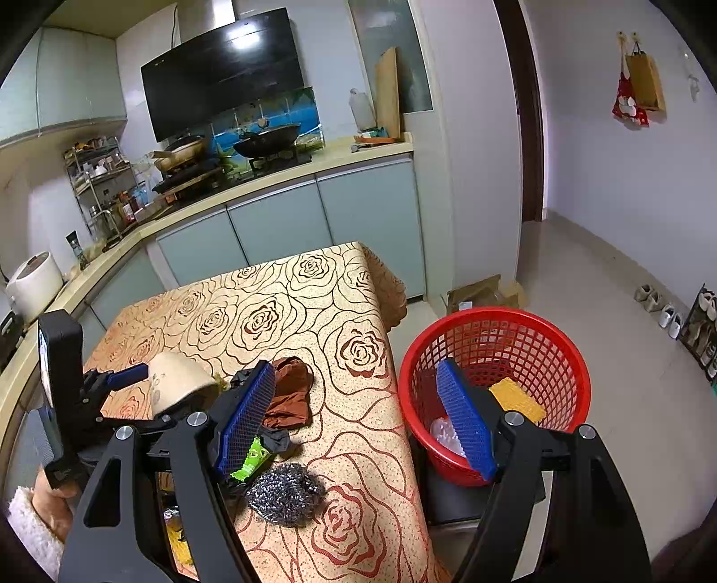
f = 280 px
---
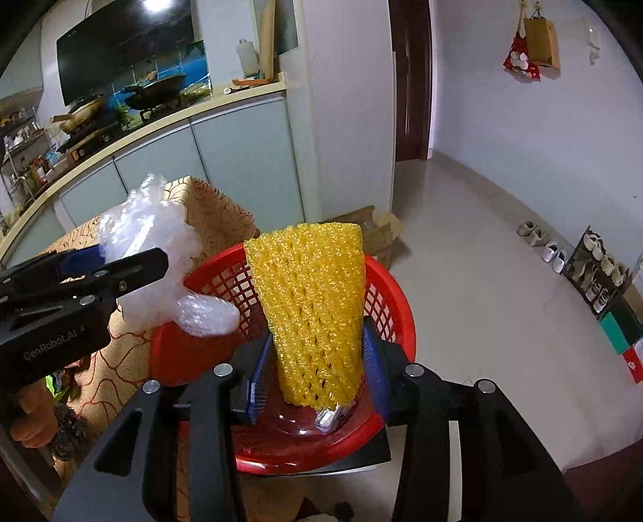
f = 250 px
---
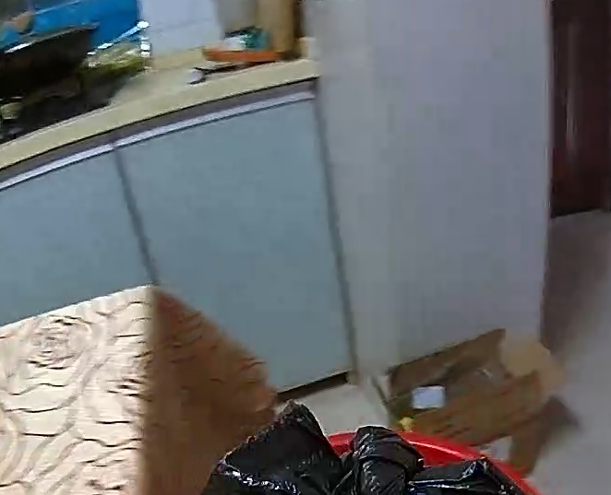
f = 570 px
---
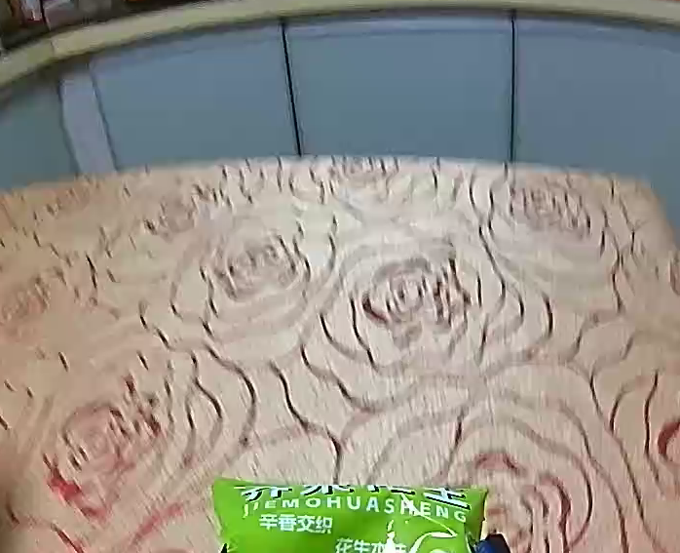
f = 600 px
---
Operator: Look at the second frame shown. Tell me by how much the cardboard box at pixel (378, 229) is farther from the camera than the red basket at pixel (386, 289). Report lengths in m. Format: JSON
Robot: {"result_m": 0.707}
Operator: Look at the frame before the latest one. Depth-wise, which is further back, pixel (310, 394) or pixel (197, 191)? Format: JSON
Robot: {"result": "pixel (310, 394)"}
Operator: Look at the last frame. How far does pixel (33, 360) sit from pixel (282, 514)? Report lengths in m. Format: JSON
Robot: {"result_m": 0.258}
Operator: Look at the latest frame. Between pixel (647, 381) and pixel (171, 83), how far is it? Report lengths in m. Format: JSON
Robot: {"result_m": 0.958}
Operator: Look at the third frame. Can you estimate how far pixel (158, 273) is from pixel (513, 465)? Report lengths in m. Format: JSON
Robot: {"result_m": 0.796}
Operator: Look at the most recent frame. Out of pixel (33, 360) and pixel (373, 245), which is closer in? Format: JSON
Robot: {"result": "pixel (33, 360)"}
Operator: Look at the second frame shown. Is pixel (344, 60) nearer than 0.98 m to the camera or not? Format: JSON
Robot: {"result": true}
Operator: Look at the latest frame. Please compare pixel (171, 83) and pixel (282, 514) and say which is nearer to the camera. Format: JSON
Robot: {"result": "pixel (282, 514)"}
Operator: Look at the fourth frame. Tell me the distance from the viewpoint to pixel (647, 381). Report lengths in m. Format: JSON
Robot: {"result_m": 0.242}
